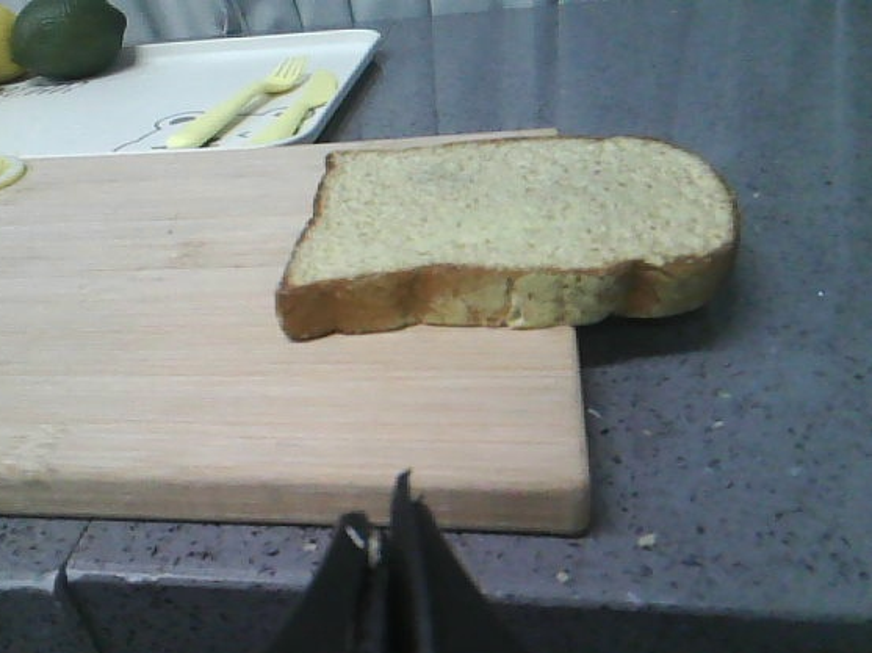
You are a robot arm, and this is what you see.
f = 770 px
[INFO] end effector approach distance the wooden cutting board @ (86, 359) (m): 0.129
[INFO] fingertip approach offset of the bread (m): 0.145
[INFO] alignment offset from the gripper axis to the bread (m): right: 0.048, up: 0.023
